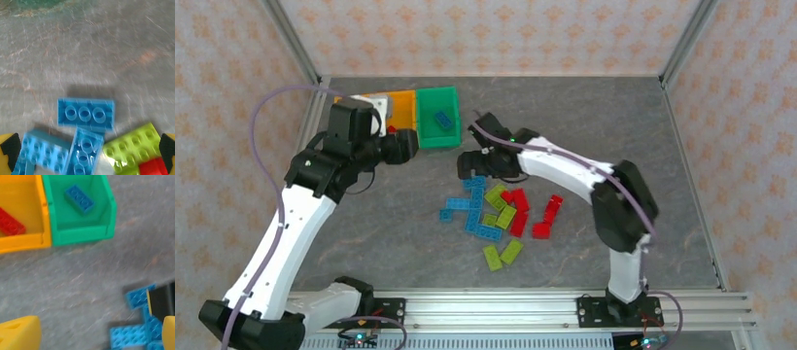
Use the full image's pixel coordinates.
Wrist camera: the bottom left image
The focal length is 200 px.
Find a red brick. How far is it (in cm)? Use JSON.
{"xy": [6, 221], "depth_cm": 36.8}
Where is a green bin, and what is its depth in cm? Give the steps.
Pixel: (83, 235)
Endpoints: (47, 198), (110, 188)
Size in the image = √((110 - 47)² + (198 - 188)²) = 64 px
Real size ≈ 12.0 cm
Distance from the camera = focal length × real size / size in the image = 200 × 12.0 / 64 = 37.5 cm
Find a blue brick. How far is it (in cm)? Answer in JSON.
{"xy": [79, 197], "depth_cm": 42.4}
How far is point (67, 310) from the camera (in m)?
0.357
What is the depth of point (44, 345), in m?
0.329
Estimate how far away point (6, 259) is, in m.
0.367
